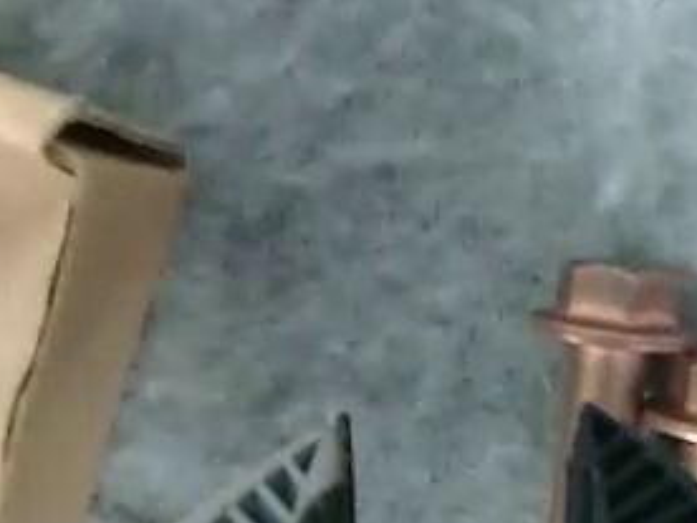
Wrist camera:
**what depth is the long bolt at (607, 352) at
[inches] Leave out the unit.**
5.4

**Let me know the depth of the point at (506, 491). [inches] Leave out the unit.**
5.9

**So how far away from us is the point at (324, 92) in this picture, in inches? Leave out the unit.**
6.1

**Estimate how far from the lens the point at (87, 21) is. [inches] Leave out the unit.**
6.4

**Camera-to-point at (347, 306) range, in inches? Leave out the unit.**
6.1

